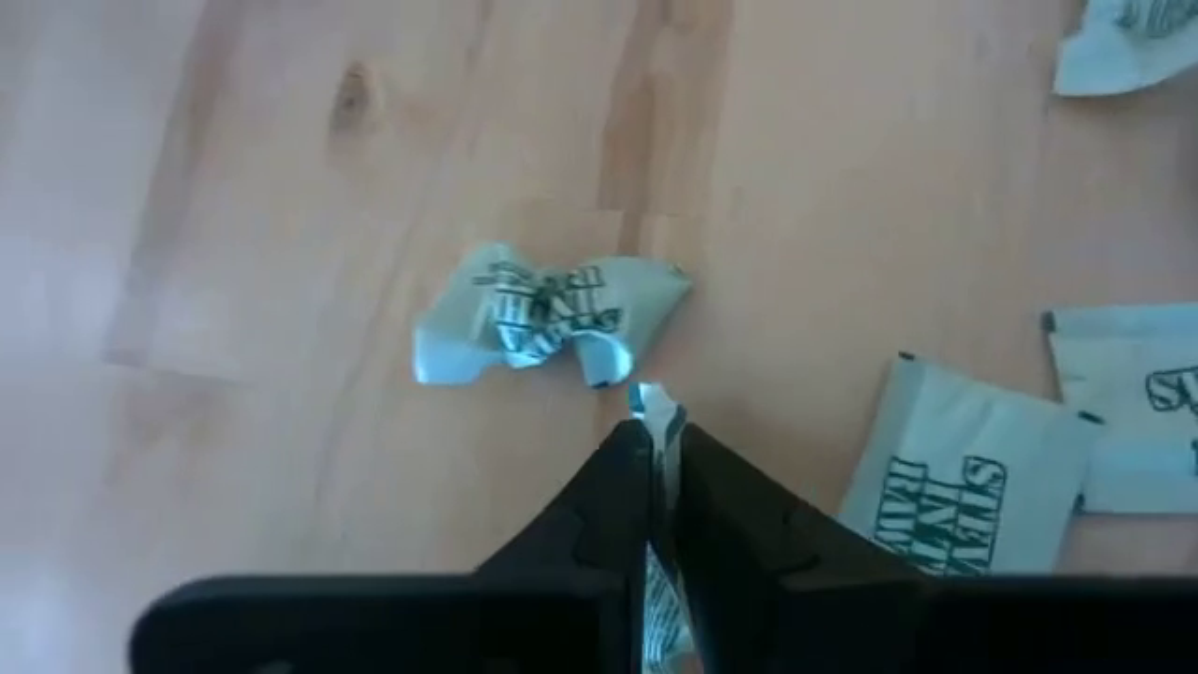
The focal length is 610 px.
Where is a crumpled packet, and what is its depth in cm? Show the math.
Position in the image: (545, 317)
Edge pixels: (422, 314), (669, 316)
Apparent size = √((669 - 422)² + (316 - 314)²) = 247 px
True size ≈ 4.7 cm
Distance from the camera = focal length × true size / apparent size = 610 × 4.7 / 247 = 11.6 cm
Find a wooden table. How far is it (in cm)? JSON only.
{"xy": [246, 208], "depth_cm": 13.7}
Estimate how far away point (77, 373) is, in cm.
13.6
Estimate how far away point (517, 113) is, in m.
0.130
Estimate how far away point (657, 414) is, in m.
0.105
